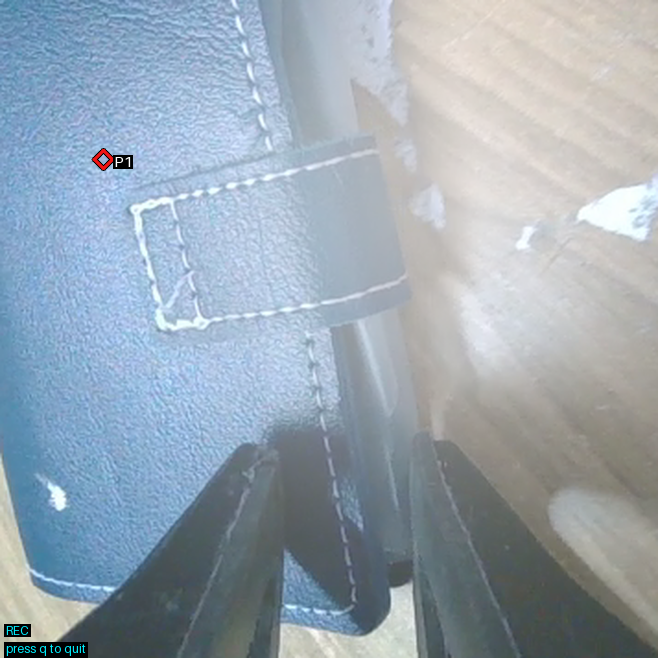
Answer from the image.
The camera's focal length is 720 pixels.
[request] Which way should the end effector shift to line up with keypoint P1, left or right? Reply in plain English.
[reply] Pretty sure it's left.
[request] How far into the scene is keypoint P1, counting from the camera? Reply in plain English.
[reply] It's about 0.098m away.
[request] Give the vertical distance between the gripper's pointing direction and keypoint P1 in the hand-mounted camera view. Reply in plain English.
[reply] Keypoint P1 is 0.038m up.
